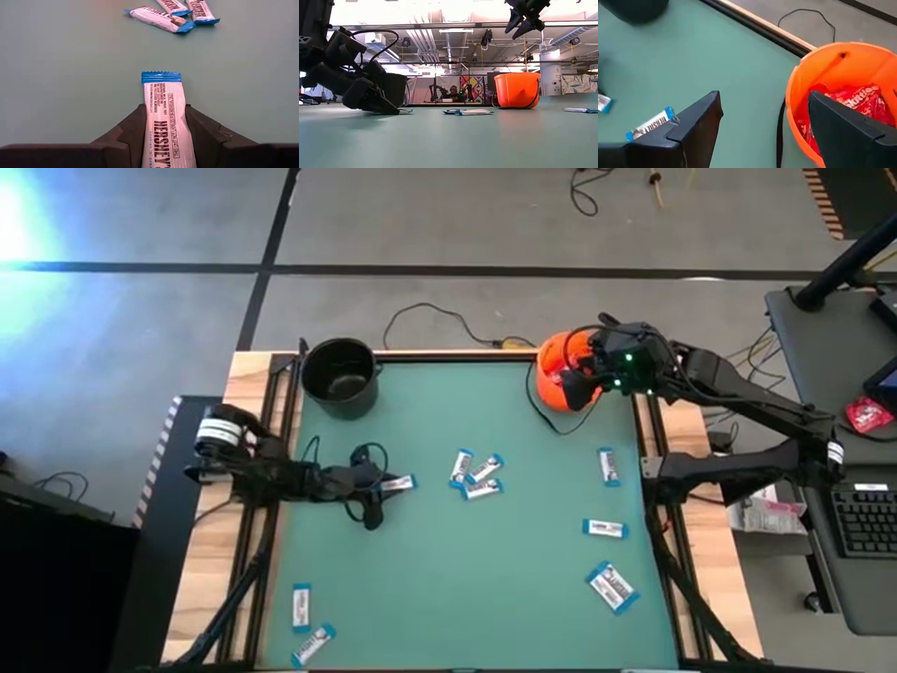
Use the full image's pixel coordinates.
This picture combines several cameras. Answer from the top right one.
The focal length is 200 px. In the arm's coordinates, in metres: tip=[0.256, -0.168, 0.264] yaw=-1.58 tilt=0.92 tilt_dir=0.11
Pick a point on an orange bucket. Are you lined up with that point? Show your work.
Orange bucket: pixel (868, 66)
Spot straight below the gripper: (780, 163)
Gap right in the picture ≈ 0.142 m
Gap up in the picture ≈ 0.120 m
Picture right, in the arm's axes = (cos(yaw), sin(yaw)) = (cos(-1.58), sin(-1.58)) = (-0.009, -1.000)
Picture up, in the arm's axes = (-sin(yaw), cos(yaw)) = (1.000, -0.009)
Move = gap right × picture right + gap up × picture up = 0.142 × (-0.009, -1.000) + 0.120 × (1.000, -0.009) = (0.119, -0.143) m
Goal = tip + move = (0.256, -0.168) + (0.119, -0.143) = (0.375, -0.311) m
Length of the move = √(0.119² + (-0.143)²) = 0.186 m
Lined up (within 0.02 m)? 0.186 ≥ 0.02, so no
